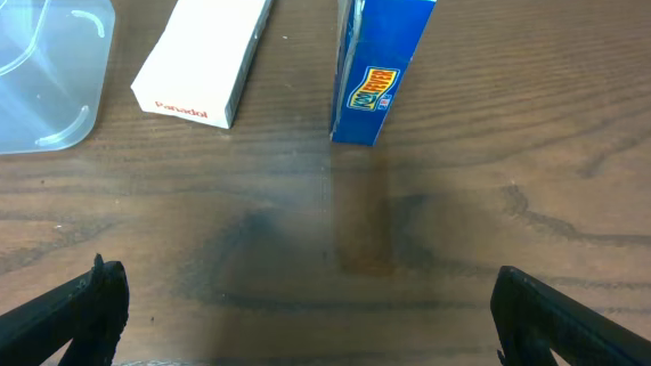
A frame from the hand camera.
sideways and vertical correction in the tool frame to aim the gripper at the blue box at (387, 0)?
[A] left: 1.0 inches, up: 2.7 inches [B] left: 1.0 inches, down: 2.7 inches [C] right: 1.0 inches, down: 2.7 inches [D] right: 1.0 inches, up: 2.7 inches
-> D
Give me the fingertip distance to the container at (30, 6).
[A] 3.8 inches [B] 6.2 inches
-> B
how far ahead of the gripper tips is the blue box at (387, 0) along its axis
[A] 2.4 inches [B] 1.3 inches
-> A
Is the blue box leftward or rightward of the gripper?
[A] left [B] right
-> B
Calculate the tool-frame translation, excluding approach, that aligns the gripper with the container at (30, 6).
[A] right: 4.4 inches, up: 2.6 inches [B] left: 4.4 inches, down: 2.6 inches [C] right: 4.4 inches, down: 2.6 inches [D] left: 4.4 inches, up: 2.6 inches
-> D
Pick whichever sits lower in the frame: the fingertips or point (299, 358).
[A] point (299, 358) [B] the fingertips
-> A
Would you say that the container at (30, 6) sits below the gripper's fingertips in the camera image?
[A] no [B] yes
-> A
